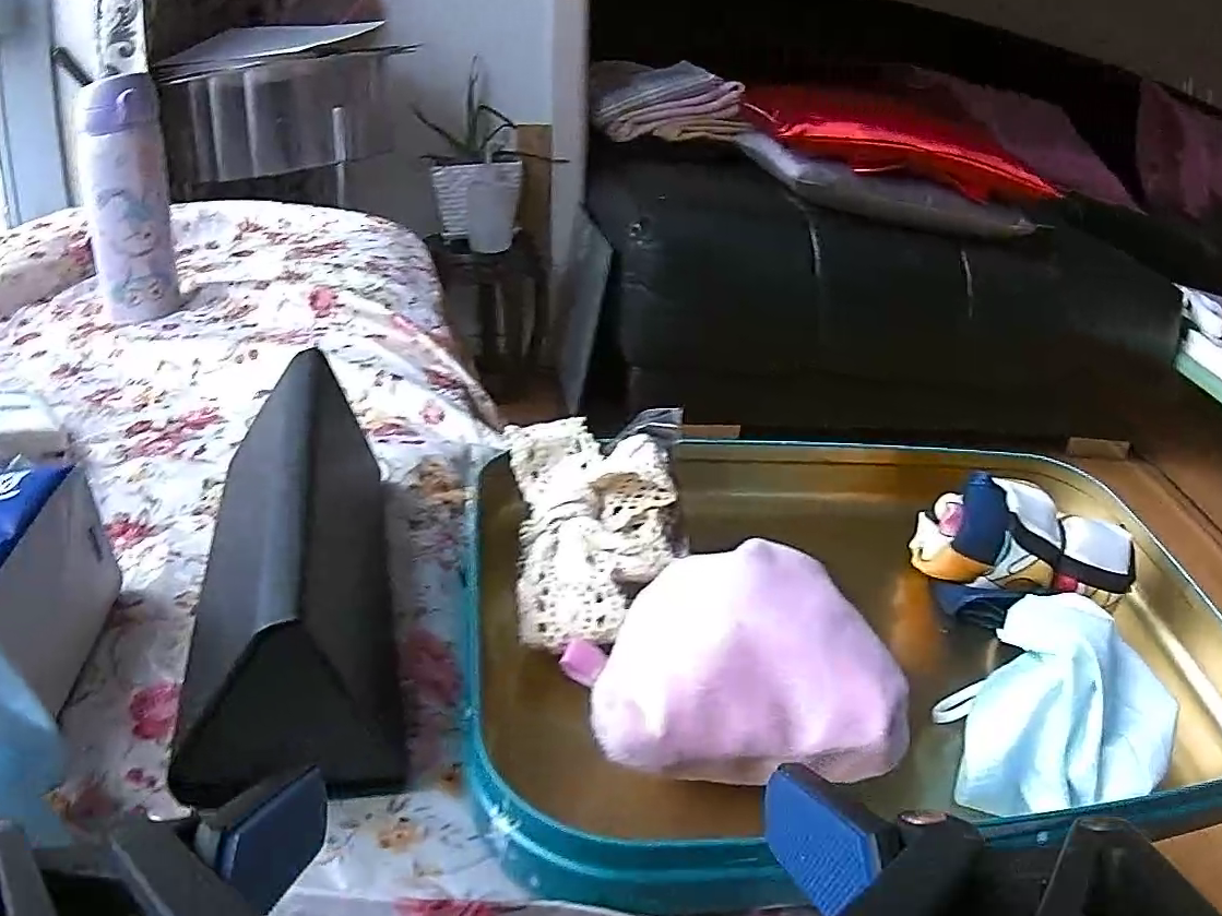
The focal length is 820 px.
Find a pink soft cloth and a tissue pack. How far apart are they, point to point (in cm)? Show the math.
Pink soft cloth: pixel (746, 665), depth ≈ 19.5 cm
Tissue pack: pixel (12, 551), depth ≈ 19.3 cm
Gap in the image plane ≈ 20.1 cm
Depth gap = 19.5 - 19.3 = 0.2 cm
Distance = √(gap in the image plane² + depth gap²) = √(20.1² + 0.2²) = 20.1 cm
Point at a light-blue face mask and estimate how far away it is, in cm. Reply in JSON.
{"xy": [1074, 724], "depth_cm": 19.4}
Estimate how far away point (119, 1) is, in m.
0.731
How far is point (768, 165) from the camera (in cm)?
101.7
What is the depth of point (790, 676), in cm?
19.6
